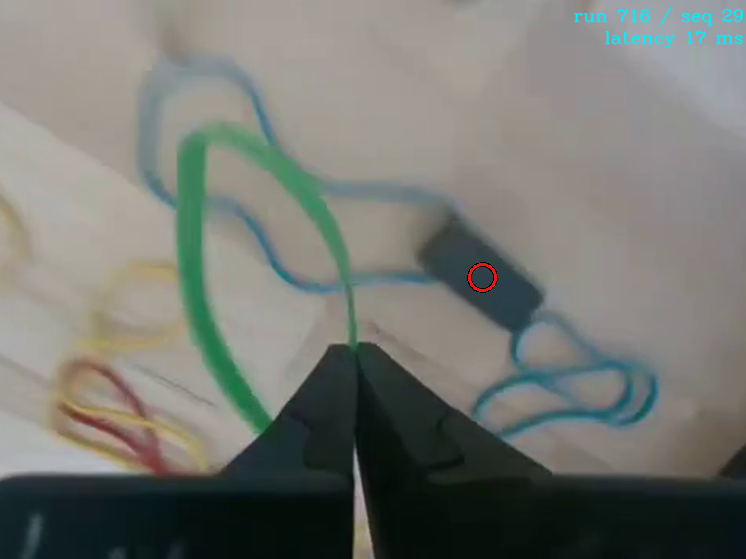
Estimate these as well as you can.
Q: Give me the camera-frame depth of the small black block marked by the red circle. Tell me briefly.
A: Around 0.212 m.
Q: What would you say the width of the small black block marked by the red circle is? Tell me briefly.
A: 0.024 m, roughly.
